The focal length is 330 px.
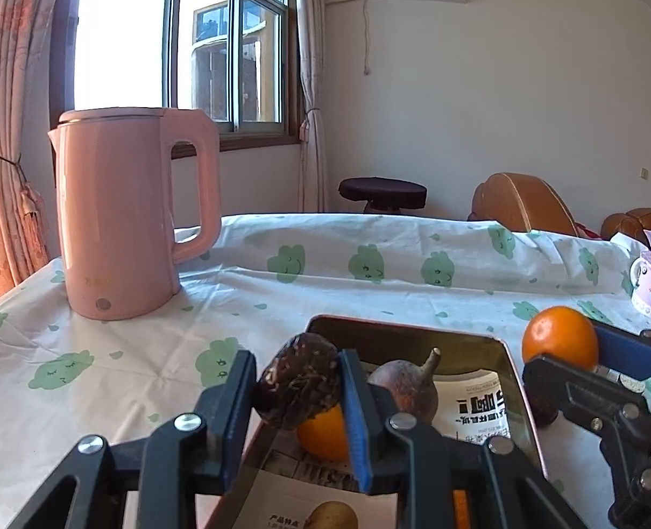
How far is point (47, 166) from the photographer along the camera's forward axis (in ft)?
2.228

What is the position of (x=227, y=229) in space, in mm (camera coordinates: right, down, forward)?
(-127, -46, 415)

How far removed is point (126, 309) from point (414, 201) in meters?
1.977

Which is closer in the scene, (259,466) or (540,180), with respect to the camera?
(259,466)

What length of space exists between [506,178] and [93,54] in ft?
6.100

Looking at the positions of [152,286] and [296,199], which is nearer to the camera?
[152,286]

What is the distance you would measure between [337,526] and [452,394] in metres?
0.142

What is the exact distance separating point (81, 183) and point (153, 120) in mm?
92

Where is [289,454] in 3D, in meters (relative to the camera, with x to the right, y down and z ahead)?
(-0.019, 0.113, 0.171)

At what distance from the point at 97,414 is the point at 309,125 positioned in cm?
232.2

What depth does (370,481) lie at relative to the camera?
63 millimetres

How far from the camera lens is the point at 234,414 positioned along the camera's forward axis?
0.262 feet

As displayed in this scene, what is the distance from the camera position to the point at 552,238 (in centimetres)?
43.8

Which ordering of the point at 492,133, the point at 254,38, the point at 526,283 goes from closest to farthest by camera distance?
the point at 526,283 < the point at 254,38 < the point at 492,133

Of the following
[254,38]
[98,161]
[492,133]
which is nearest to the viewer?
[98,161]

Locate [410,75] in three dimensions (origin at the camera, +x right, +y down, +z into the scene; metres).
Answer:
(0.675, -1.437, 2.152)

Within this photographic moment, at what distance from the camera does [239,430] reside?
0.260 ft

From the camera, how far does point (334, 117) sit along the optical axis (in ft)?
7.981

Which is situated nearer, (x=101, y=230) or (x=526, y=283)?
(x=101, y=230)

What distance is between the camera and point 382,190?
6.625 ft

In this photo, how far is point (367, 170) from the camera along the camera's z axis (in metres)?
2.508

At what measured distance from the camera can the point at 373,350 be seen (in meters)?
0.244

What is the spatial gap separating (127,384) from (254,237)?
243mm
